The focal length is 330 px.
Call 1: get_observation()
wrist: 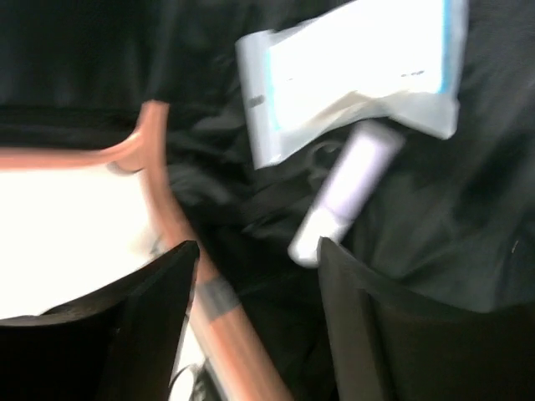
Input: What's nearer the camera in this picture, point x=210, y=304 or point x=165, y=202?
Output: point x=210, y=304
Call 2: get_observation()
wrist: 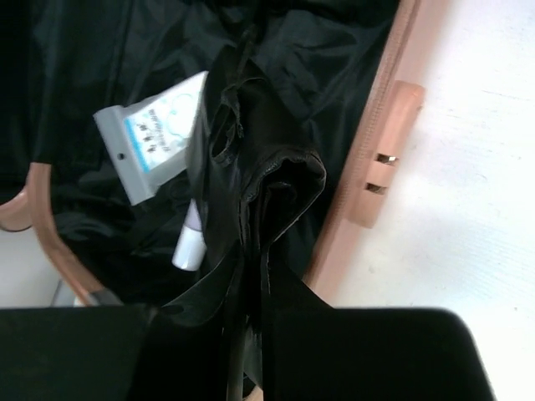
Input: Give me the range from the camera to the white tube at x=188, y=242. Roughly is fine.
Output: 14 inches
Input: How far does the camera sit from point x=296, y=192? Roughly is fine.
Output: 5 inches
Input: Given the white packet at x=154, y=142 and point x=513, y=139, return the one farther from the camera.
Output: the white packet at x=154, y=142
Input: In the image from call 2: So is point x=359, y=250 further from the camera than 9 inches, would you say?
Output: yes
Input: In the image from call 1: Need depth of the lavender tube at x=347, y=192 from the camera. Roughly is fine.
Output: 9 inches
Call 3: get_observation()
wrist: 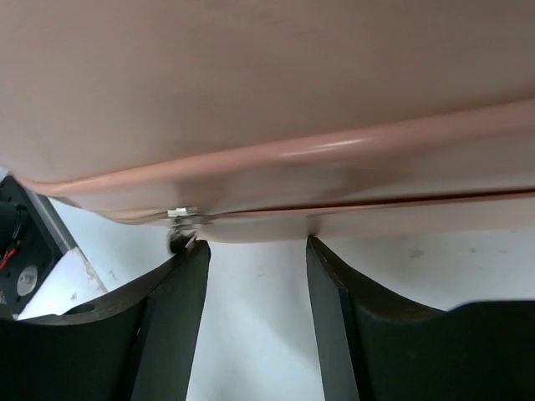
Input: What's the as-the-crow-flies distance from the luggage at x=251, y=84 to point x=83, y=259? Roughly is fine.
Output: 12 inches
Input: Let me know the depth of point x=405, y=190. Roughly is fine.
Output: 4 inches
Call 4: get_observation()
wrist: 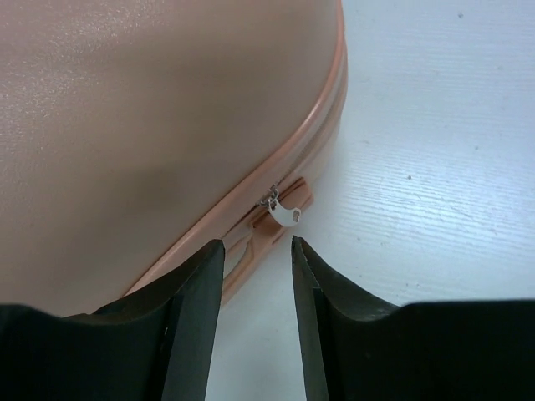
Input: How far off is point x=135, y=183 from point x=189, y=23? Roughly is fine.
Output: 3 inches
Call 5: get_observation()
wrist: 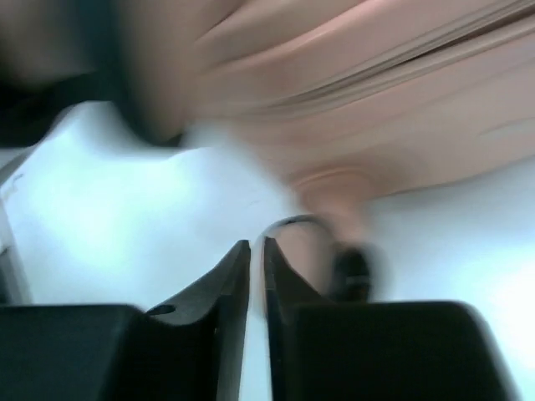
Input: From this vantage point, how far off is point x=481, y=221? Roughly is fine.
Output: 7 inches
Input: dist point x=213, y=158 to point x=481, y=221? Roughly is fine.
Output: 9 inches
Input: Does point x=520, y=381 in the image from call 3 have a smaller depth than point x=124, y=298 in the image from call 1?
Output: yes
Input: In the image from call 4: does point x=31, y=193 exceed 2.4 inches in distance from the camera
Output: yes
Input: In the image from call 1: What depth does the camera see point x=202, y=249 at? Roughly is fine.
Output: 11 inches
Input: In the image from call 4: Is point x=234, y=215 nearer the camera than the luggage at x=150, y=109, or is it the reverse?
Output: the luggage at x=150, y=109
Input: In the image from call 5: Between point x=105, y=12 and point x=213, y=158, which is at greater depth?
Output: point x=213, y=158
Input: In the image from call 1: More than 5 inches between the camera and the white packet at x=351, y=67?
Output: yes
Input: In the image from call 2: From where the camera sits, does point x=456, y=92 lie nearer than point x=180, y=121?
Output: yes
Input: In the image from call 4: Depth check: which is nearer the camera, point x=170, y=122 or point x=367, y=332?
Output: point x=367, y=332
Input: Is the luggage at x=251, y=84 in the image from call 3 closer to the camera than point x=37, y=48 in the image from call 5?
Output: yes
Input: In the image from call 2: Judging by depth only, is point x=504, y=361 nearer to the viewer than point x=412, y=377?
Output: no
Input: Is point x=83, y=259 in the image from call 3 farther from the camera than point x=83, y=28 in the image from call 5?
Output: yes
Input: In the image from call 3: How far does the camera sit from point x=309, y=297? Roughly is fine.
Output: 8 inches
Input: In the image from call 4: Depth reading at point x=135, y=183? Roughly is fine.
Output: 5 inches
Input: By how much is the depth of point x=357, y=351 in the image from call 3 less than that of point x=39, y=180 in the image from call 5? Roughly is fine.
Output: 16 inches
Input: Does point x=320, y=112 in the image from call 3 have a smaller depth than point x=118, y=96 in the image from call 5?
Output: yes
